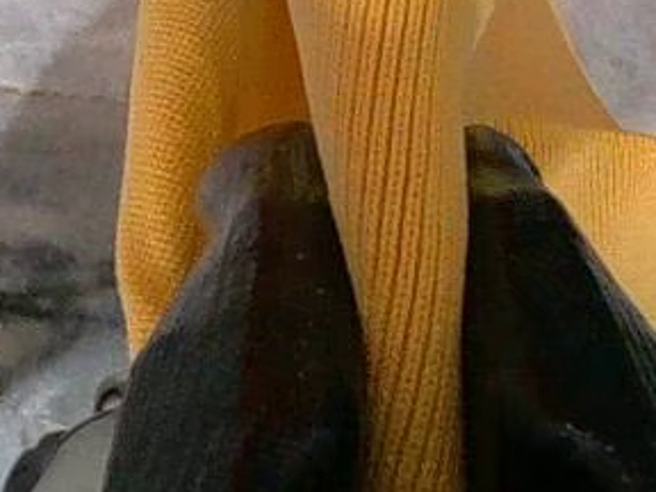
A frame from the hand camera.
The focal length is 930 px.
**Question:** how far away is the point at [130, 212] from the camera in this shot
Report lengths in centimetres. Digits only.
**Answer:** 10.2

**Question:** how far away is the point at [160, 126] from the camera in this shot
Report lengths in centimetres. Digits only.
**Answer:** 10.1

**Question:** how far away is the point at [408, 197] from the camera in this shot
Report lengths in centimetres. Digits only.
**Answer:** 6.6

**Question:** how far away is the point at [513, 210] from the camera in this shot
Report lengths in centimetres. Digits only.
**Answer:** 6.9

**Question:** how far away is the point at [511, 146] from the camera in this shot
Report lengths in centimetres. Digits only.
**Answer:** 8.0

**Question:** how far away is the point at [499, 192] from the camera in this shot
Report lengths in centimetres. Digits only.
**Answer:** 7.2

